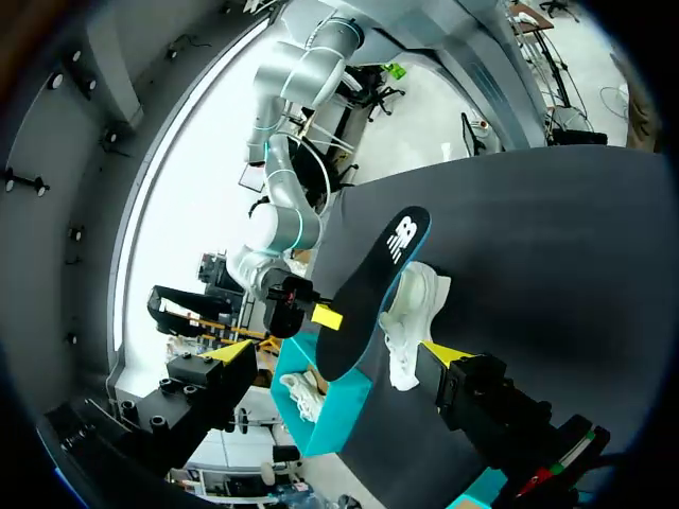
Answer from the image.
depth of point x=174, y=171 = 2.3 metres.
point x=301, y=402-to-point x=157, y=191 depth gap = 1.6 metres.
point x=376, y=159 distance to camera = 2.4 metres.
